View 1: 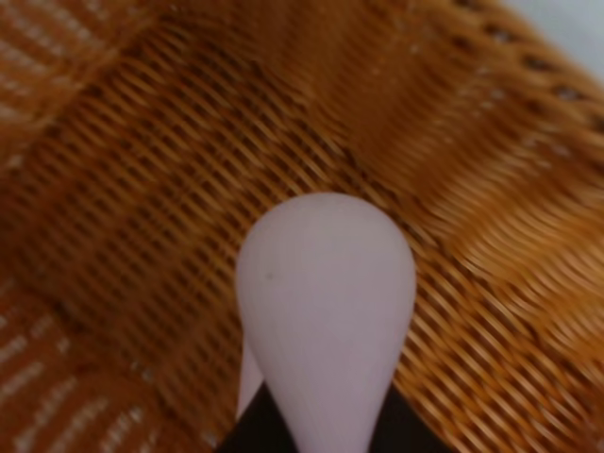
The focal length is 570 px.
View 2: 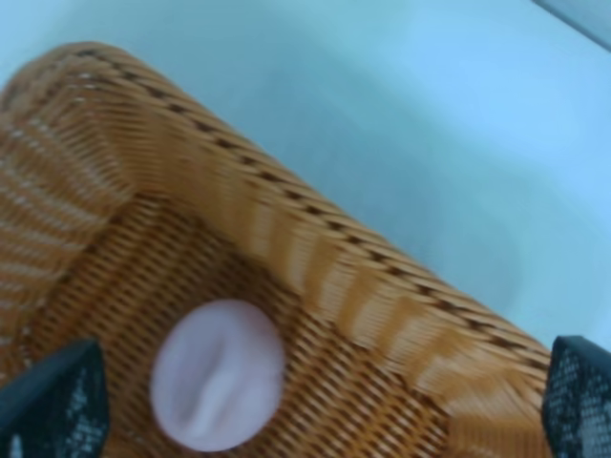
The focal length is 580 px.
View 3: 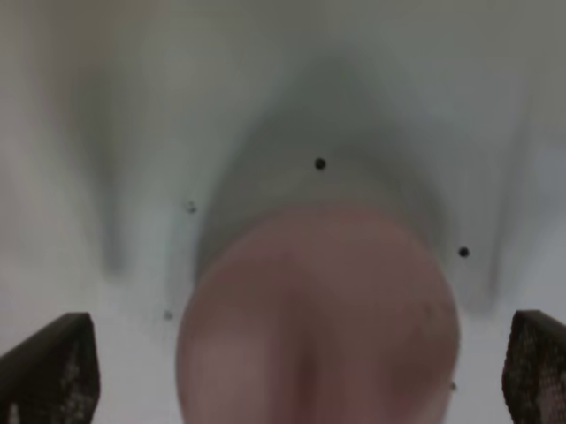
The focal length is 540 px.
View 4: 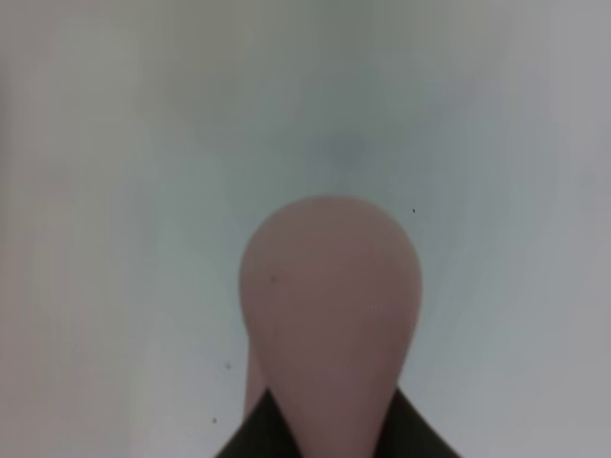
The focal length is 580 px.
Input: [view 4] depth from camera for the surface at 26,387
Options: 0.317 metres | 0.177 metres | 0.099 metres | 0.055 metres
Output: 0.317 metres
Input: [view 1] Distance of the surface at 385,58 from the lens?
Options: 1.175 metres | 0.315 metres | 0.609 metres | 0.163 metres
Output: 0.163 metres
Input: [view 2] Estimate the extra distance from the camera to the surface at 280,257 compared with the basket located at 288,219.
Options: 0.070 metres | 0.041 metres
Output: 0.041 metres
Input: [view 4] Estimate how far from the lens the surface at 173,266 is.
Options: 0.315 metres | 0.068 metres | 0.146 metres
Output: 0.315 metres
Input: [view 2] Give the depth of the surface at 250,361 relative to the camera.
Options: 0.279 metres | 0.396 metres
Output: 0.279 metres
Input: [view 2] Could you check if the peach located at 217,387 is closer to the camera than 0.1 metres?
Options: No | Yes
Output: No
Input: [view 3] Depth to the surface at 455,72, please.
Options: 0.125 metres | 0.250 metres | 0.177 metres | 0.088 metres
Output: 0.125 metres
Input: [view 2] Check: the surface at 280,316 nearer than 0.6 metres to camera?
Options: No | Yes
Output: Yes
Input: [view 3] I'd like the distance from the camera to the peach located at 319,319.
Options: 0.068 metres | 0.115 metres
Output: 0.115 metres
